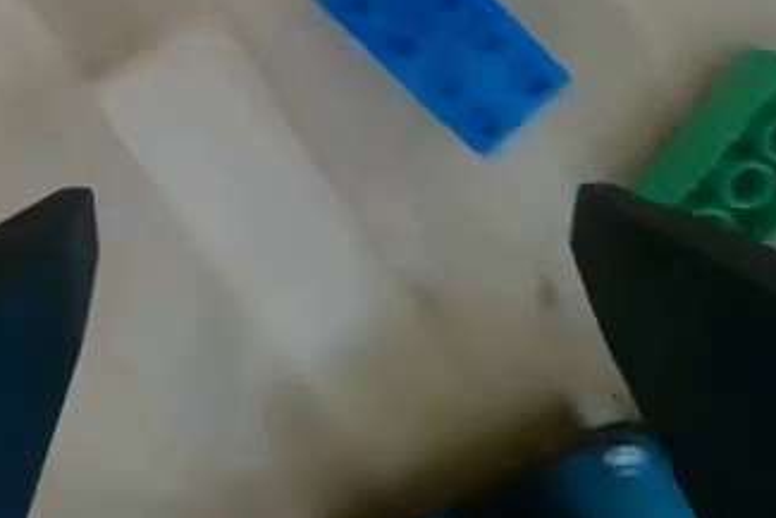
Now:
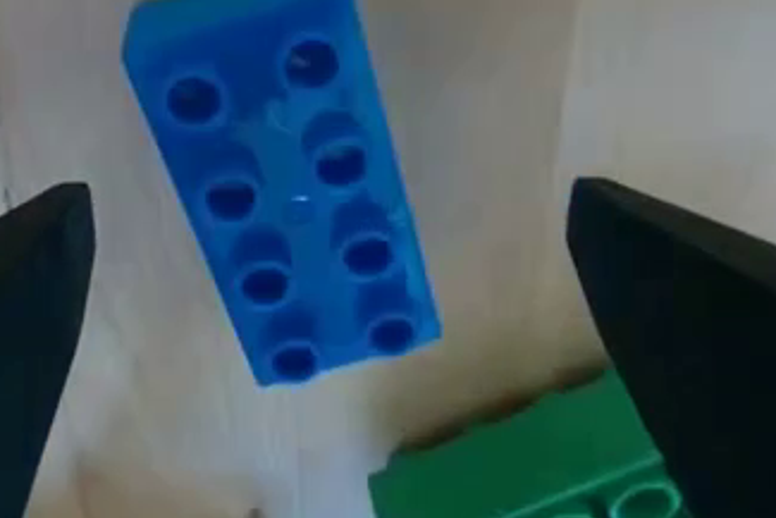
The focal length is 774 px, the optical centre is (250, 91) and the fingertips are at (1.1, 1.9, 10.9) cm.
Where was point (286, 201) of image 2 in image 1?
[433, 35]
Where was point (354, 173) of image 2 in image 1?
out of view
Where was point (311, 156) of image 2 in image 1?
[430, 2]
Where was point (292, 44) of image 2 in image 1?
out of view
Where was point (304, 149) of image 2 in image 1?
[424, 0]
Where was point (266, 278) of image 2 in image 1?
[444, 76]
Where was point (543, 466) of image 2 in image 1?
[712, 134]
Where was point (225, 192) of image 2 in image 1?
[396, 41]
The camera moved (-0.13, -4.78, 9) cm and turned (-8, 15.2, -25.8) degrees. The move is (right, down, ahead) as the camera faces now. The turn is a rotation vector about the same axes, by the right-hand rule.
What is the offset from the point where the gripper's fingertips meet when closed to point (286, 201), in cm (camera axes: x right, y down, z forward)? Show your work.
In image 1: (433, 35)
Lens distortion: small
Corrected for the turn = (433, 35) rotated by (8, -15.2, 25.8) degrees = (262, -30)
Shift in y = -30 - 201 = -231 px
Pixels from centre = -30 - 91 = -121 px
Depth = (focal length × move down - pixels from centre × move ahead) / shift = (774 × (-4.78) - (-121) × 9) / (-231) = (-3699.72 - (-1089)) / (-231) = -2610.72 / (-231) = 11.3 cm
Right of the camera = (x - centre x) × depth / focal length = (286 - 250) × 11.3 / 774 = 0.5 cm
Down from the camera = (y - centre y) × depth / focal length = (201 - 91) × 11.3 / 774 = 1.6 cm
From the fingertips = (right, down, depth) - fingertips = (0.5, 1.6, 11.3) - (1.1, 1.9, 10.9) = (-0.6, -0.3, 0.4) cm
Would the fingertips close on that exact spot? yes
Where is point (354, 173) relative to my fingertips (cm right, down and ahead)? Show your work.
In image 1: out of view, so can't triangulate
Depth ≈ 10.7 cm
Right of the camera = (x - centre x) × depth / focal length = (354 - 250) × 10.7 / 774 = 1.4 cm
Down from the camera = (y - centre y) × depth / focal length = (173 - 91) × 10.7 / 774 = 1.1 cm
From the fingertips = (right, down, depth) - fingertips = (1.4, 1.1, 10.7) - (1.1, 1.9, 10.9) = (0.3, -0.8, -0.2) cm
Would the fingertips close on that exact spot? yes
